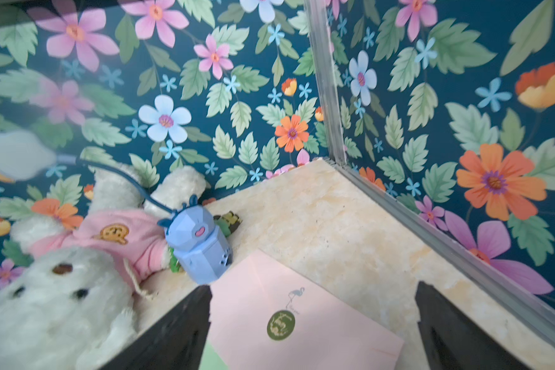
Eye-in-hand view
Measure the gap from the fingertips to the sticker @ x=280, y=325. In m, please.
0.171
